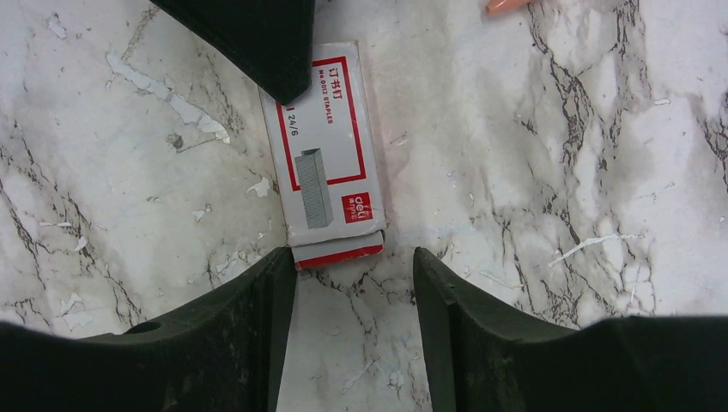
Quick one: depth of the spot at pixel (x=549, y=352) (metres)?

0.044

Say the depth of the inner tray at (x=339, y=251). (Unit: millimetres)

144

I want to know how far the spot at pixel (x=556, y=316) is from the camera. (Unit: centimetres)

16.3

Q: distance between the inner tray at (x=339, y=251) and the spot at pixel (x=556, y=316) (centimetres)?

10.1

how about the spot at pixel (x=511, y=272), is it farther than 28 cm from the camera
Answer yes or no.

no

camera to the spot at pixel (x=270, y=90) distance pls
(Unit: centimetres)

11.9

